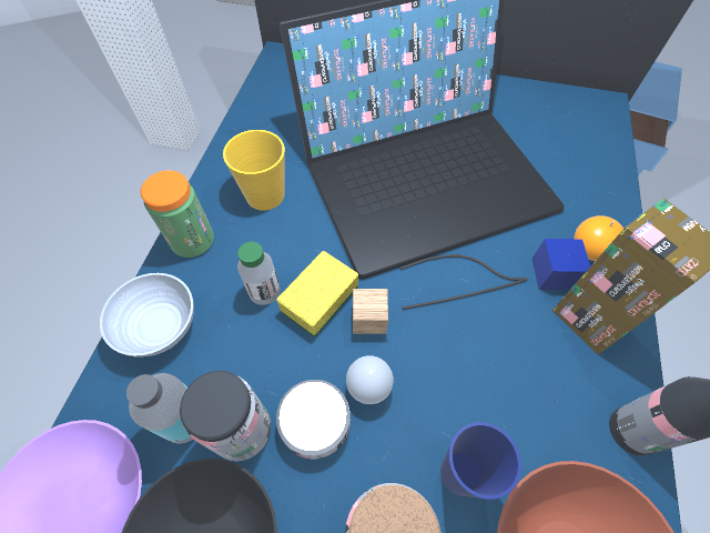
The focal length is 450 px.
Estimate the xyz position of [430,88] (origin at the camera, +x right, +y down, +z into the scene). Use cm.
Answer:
(12.5, -29.2, 73.6)

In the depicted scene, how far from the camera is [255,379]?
0.57m

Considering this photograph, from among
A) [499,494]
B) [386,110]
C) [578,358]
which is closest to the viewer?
[499,494]

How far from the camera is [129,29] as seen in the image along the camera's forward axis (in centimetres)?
141.6

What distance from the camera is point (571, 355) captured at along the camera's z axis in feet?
1.93

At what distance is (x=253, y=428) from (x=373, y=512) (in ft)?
0.51

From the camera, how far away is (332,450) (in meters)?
0.51

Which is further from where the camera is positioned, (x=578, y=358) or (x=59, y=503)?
(x=578, y=358)

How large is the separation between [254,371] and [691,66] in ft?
8.53

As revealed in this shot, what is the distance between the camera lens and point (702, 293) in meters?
1.52

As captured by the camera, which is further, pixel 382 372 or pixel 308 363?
pixel 308 363

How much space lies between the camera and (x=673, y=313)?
4.865 feet

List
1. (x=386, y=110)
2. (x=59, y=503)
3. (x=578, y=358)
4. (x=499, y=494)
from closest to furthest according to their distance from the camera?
(x=499, y=494)
(x=59, y=503)
(x=578, y=358)
(x=386, y=110)

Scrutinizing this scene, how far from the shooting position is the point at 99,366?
1.896ft

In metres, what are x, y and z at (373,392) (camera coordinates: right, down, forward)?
(0.021, 0.144, 0.514)

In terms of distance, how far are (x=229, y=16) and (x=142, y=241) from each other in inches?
56.54

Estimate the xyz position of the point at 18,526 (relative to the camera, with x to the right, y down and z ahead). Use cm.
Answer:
(-35.9, 27.7, 47.8)

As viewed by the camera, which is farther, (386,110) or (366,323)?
(386,110)

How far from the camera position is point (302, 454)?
0.50 metres

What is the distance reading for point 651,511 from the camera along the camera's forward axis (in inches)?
17.43

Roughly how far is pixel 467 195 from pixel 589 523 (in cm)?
45.6

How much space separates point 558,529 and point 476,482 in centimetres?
9.4

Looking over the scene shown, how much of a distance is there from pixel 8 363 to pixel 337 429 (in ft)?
4.53
